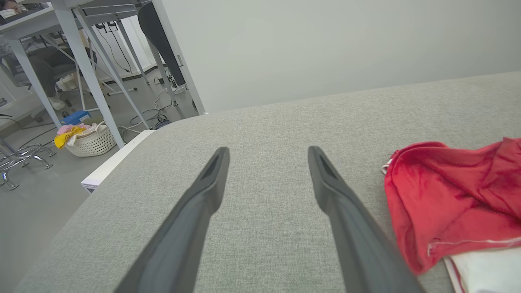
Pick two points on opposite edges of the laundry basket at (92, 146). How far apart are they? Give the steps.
Real size ≈ 14.0 cm
Endpoints: (85, 135), (97, 155)
Size in pixels = √((97 − 85)² + (155 − 135)²) = 23 px
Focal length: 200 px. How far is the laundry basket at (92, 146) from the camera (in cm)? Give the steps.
Depth = focal length × real size / size in pixels = 200 × 14.0 / 23 = 121.7 cm
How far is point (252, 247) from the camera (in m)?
0.19
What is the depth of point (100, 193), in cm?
31.8
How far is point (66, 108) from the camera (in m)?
2.24
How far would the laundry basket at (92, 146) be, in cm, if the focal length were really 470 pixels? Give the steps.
Depth = focal length × real size / size in pixels = 470 × 14.0 / 23 = 286.1 cm
